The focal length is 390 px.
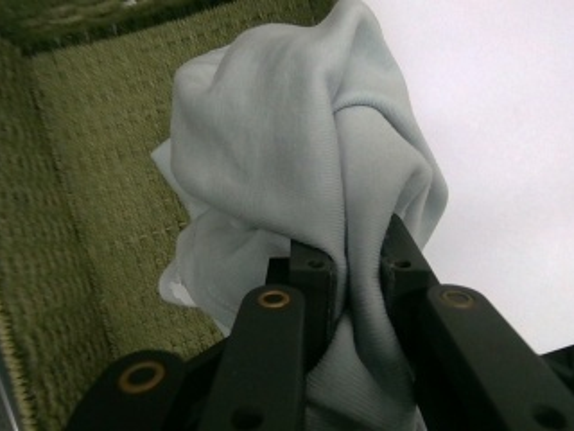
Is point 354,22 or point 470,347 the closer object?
point 470,347

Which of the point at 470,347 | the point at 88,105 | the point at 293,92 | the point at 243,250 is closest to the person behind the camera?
the point at 470,347

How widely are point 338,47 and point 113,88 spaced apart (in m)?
0.30

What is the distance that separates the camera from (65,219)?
329 millimetres

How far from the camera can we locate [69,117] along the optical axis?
0.34m

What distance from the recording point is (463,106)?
35.0cm

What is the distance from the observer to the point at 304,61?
93 mm

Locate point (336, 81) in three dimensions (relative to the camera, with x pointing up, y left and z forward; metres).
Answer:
(0.034, -0.012, 0.097)

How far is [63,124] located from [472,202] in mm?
370

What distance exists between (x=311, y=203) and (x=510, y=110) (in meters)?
0.34

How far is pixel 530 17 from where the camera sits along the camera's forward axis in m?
0.35

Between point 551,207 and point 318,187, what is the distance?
1.185ft

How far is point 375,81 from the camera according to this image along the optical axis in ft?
0.36

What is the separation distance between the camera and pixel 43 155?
326 millimetres

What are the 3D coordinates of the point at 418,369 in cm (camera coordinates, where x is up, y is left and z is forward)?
(-3.0, -2.6, 7.6)

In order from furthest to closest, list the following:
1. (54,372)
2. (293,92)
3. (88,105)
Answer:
(88,105) → (54,372) → (293,92)

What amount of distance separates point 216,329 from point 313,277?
0.29 meters

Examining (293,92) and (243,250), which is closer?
(293,92)

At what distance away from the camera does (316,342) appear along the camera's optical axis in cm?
8.3

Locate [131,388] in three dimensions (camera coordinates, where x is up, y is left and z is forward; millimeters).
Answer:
(-25, 22, 56)

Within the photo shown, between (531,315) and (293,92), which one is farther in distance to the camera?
(531,315)

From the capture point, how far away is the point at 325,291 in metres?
0.08

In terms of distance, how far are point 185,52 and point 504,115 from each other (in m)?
0.29
